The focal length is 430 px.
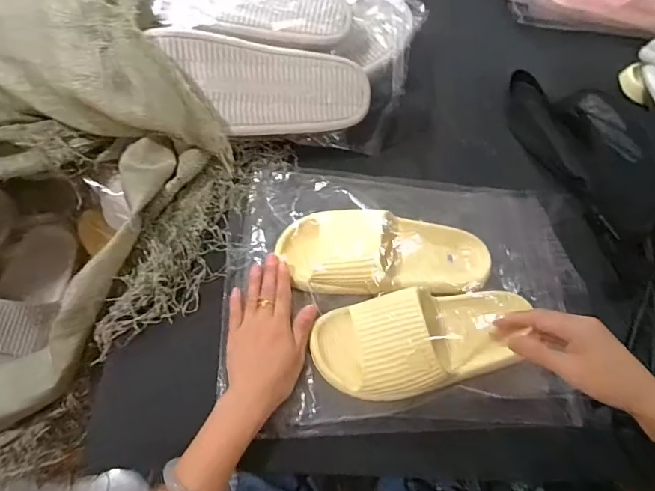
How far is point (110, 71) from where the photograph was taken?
478 millimetres

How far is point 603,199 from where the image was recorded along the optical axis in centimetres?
55.9

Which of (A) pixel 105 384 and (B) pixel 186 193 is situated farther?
(B) pixel 186 193

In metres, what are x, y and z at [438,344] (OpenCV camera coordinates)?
(0.120, 0.107, 0.468)

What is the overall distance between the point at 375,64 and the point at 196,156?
253mm

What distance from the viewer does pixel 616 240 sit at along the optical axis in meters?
0.540

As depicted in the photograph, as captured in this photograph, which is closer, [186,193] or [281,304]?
[281,304]

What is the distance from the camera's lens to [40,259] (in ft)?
2.359

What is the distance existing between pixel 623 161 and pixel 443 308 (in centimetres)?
32.3

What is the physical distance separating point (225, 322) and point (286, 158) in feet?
0.776

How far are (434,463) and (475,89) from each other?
54.9 cm

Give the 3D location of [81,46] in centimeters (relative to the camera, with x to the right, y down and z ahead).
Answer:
(-27.3, -22.0, 47.9)

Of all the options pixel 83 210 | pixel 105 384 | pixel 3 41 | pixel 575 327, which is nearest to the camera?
pixel 575 327

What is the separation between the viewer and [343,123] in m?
0.550

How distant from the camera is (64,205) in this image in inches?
30.16

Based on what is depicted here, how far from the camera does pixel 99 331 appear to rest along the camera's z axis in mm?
462

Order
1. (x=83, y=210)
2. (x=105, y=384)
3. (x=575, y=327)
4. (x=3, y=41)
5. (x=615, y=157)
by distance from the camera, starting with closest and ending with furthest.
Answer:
(x=575, y=327) < (x=105, y=384) < (x=3, y=41) < (x=615, y=157) < (x=83, y=210)

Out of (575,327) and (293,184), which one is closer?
(575,327)

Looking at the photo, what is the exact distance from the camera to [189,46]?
0.498 metres

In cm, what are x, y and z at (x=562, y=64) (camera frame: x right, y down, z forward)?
(40.4, -31.1, 74.4)

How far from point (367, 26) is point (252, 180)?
0.796ft

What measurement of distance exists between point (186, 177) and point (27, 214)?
391 millimetres

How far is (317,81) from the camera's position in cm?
53.4
